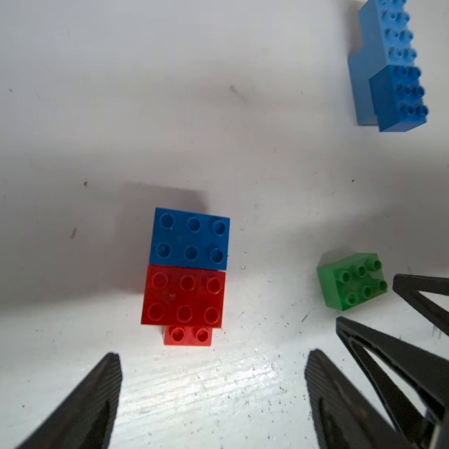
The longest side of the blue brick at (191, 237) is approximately 47 mm.
